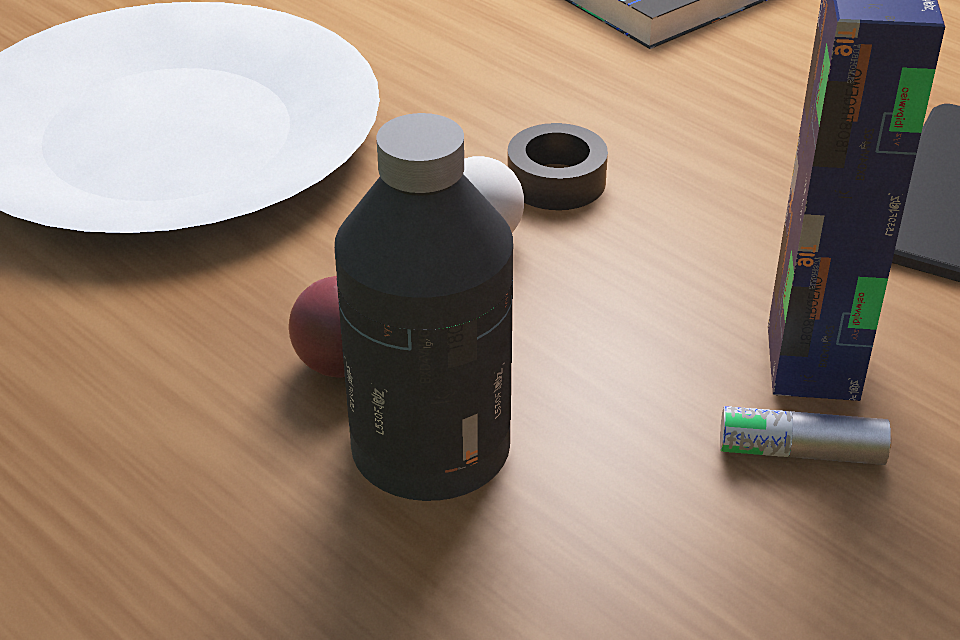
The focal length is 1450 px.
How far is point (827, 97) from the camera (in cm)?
51.7
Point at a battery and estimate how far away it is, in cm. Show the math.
Location: (805, 435)
Edges: (720, 428), (891, 442)
Size in the image = √((891 - 720)² + (442 - 428)²) = 172 px
Physical size ≈ 6.7 cm
Depth = focal length · physical size / size in the image = 1450 · 6.7 / 172 = 56.5 cm
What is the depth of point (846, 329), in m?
0.583
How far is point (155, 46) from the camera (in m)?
0.819
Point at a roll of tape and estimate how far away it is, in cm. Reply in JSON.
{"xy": [559, 151], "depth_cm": 74.0}
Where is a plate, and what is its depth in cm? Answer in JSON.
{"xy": [175, 115], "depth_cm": 77.4}
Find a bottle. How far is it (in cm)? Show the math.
Location: (426, 318)
Edges: (339, 307), (512, 307)
Size in the image = 512 - 339 = 173 px
Physical size ≈ 6.3 cm
Depth = focal length · physical size / size in the image = 1450 · 6.3 / 173 = 52.8 cm
